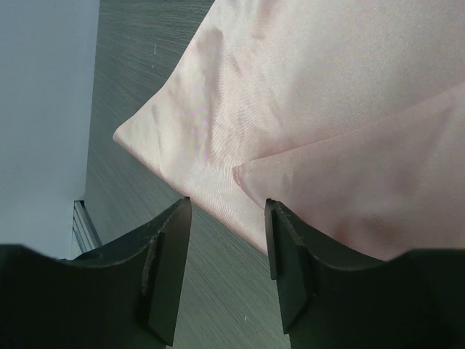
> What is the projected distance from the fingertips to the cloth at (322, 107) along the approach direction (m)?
Around 0.042 m forward.
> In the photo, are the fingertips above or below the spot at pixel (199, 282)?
The fingertips appear above the spot at pixel (199, 282) in the photo.
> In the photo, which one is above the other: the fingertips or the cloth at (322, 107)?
The cloth at (322, 107) appears above the fingertips in the photo.
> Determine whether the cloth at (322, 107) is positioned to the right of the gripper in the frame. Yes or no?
yes
